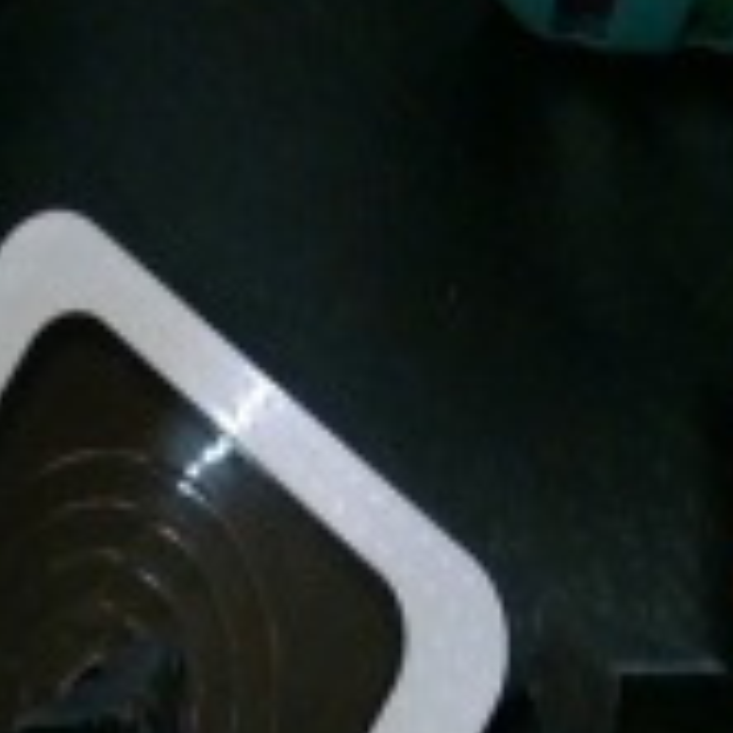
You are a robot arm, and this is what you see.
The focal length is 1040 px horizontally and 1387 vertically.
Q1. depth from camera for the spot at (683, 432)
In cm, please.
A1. Roughly 27.8 centimeters.

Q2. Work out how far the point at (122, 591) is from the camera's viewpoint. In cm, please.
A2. Roughly 24.9 centimeters.

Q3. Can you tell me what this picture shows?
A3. A blurry, dim close-up of a dark brown panel with faint concentric rings and a pale rounded border, set against a dark surface, with a bit of something teal at the top right.

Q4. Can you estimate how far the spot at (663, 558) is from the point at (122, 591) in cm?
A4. Roughly 13.8 centimeters.

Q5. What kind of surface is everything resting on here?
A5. It looks like a dark, nearly black surface with a faintly greenish tint.

